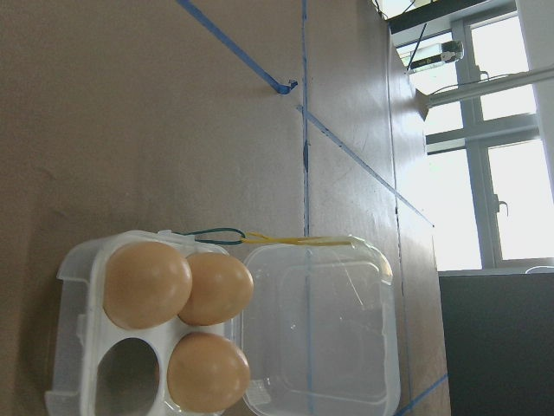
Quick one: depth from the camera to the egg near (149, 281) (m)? 0.189 m
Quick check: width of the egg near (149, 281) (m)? 0.041 m
